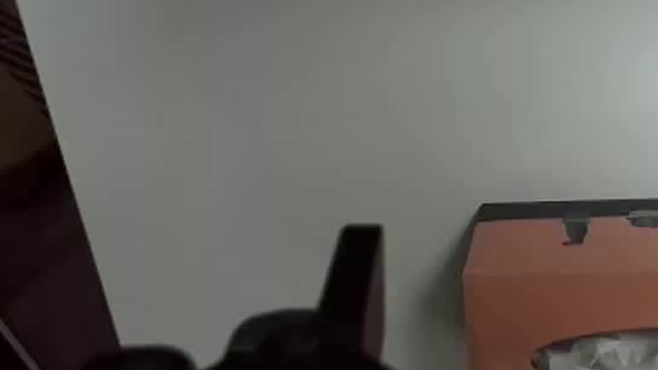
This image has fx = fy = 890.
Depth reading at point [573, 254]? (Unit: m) 0.529 m
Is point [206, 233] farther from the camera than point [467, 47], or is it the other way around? Point [206, 233]
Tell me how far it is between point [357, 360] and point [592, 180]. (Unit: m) 0.530 m
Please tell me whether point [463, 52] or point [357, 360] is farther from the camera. Point [463, 52]
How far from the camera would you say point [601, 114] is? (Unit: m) 0.593 m
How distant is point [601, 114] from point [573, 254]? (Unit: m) 0.118 m
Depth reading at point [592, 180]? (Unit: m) 0.611 m
